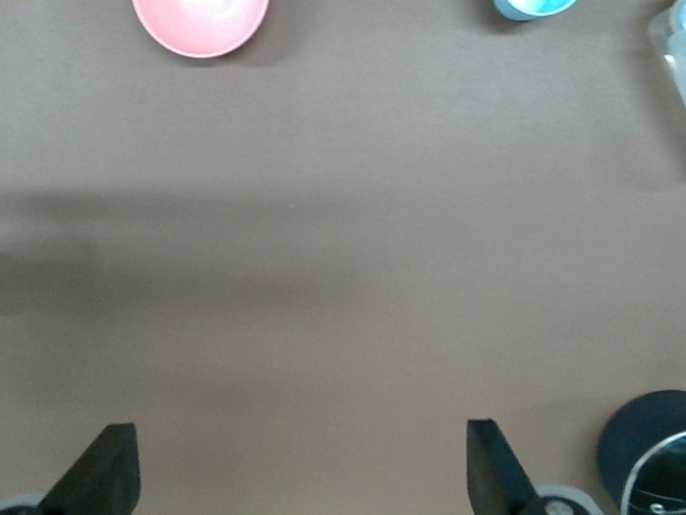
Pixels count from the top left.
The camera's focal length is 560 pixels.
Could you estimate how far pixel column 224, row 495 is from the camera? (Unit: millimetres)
700 mm
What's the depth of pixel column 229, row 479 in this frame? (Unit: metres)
0.694 m
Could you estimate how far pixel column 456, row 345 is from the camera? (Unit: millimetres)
631 mm
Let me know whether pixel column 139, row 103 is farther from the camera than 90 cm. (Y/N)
N
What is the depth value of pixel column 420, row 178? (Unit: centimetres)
58.8 cm
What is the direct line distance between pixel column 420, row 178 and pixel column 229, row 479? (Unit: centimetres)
43.0 cm
